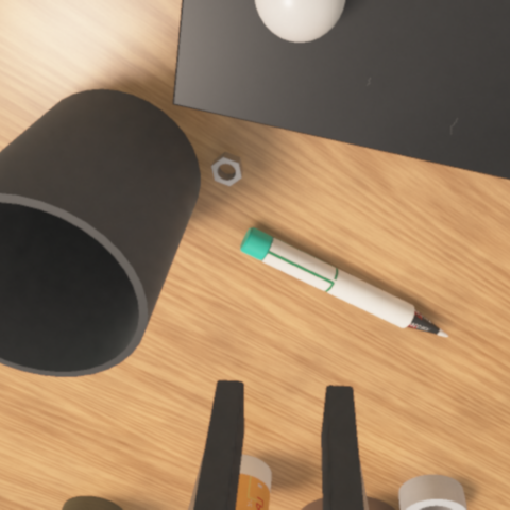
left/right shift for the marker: Right: 21 millimeters.
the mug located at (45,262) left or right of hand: Left.
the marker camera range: 279 millimeters.
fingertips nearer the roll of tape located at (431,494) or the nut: The nut.
